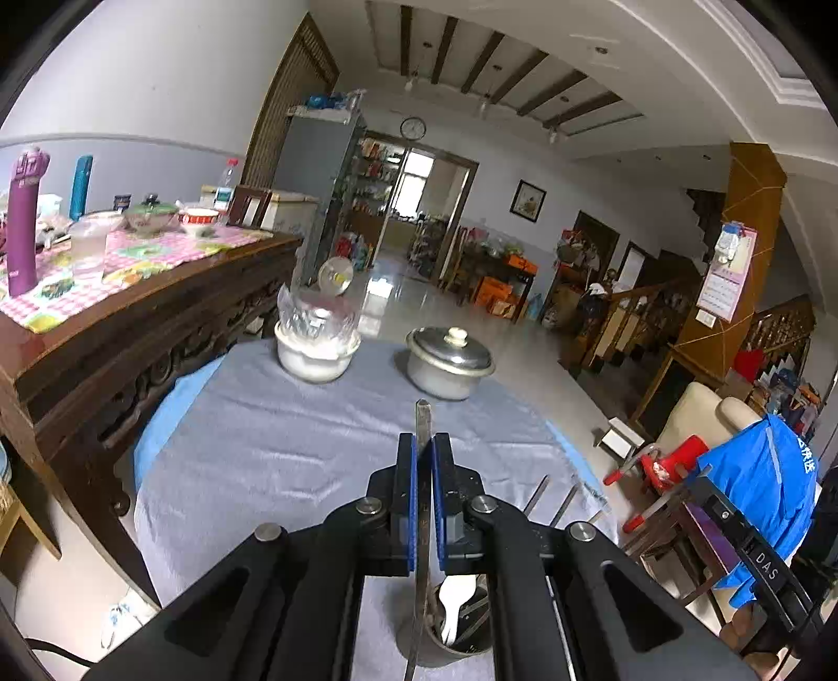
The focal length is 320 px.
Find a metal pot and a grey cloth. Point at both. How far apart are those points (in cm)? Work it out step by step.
Metal pot: pixel (446, 365), depth ≈ 68.2 cm
Grey cloth: pixel (266, 445), depth ≈ 43.9 cm
Offset across the image ≈ 31.5 cm
Depth offset = 68.2 - 43.9 = 24.3 cm
Straight-line distance = sqrt(offset across the image^2 + depth offset^2) = sqrt(31.5^2 + 24.3^2) = 39.8 cm
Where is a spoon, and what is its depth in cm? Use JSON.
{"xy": [458, 587], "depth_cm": 22.8}
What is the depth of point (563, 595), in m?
0.055
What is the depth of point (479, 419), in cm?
70.2
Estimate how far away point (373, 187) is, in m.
4.273
